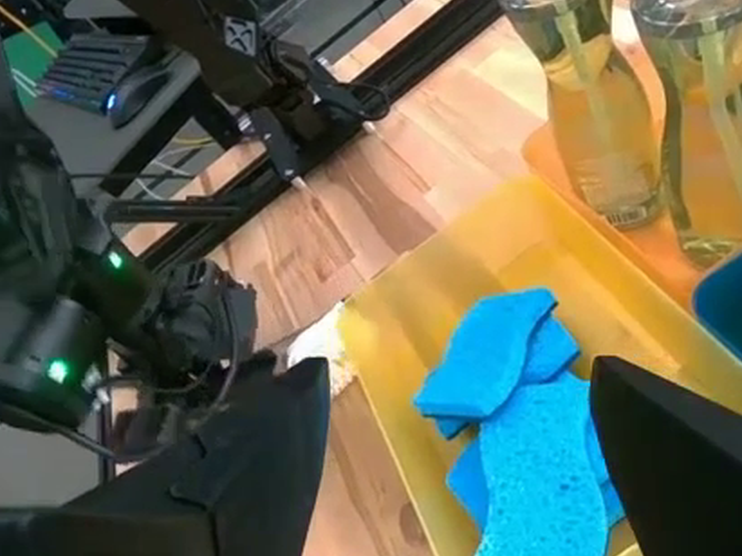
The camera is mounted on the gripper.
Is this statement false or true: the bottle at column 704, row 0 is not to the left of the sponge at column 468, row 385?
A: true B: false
A: true
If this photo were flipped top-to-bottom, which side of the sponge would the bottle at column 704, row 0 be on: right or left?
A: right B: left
A: right
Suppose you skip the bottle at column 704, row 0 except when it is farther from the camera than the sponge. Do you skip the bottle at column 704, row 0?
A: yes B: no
A: yes
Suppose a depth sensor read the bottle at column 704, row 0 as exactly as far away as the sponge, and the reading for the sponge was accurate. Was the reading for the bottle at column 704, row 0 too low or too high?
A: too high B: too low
A: too high
